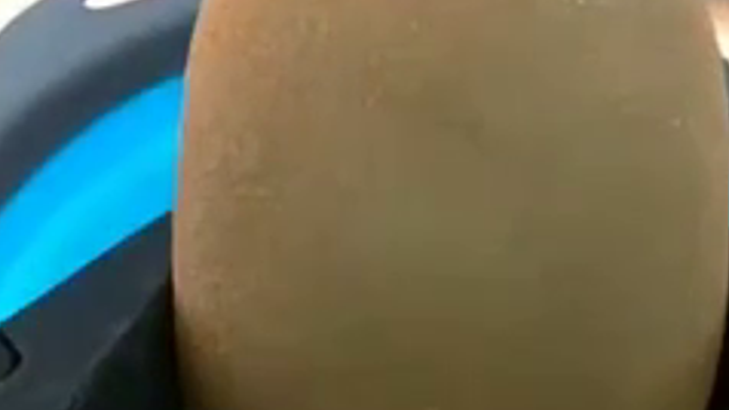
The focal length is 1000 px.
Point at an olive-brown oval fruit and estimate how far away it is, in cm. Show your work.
Position in the image: (451, 206)
Endpoints: (176, 214), (727, 227)
Size in the image = √((727 - 176)² + (227 - 214)²) = 551 px
Physical size ≈ 4.2 cm
Distance from the camera = focal length × physical size / size in the image = 1000 × 4.2 / 551 = 7.6 cm
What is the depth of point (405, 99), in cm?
7.0
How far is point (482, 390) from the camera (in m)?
0.071
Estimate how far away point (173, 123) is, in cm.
23.5
